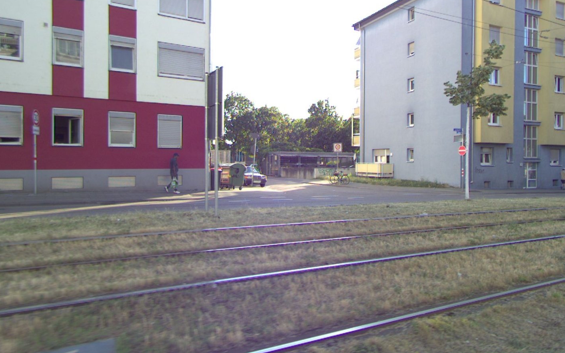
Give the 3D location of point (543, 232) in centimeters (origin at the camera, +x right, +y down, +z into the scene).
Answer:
(479, 98, 726)

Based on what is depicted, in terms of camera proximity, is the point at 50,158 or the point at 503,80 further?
the point at 503,80

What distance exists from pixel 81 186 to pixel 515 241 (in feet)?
52.8

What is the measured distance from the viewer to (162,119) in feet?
60.4

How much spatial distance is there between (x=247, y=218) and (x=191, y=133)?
11926mm

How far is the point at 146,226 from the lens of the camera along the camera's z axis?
6886 mm

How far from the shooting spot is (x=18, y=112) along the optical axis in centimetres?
1548

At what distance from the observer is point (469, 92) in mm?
14833

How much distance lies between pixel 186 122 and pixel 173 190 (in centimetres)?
343

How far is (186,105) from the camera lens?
744 inches

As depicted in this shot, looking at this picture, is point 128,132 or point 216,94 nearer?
point 216,94

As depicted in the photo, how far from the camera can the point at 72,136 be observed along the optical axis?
1870cm

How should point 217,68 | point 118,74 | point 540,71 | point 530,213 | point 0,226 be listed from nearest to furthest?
point 0,226 → point 217,68 → point 530,213 → point 118,74 → point 540,71

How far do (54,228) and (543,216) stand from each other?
10626mm

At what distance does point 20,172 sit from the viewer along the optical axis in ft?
51.3

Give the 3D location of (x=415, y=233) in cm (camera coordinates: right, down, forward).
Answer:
(237, 97, 708)

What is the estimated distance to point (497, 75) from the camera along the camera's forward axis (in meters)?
28.4

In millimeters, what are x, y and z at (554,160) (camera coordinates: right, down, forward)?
(22079, -1228, 31980)

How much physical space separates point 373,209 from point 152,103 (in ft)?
39.9

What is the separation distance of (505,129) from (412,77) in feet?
25.7

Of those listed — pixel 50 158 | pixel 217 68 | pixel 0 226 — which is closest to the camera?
pixel 0 226

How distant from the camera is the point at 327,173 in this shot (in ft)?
115

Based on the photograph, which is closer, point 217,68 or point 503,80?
point 217,68
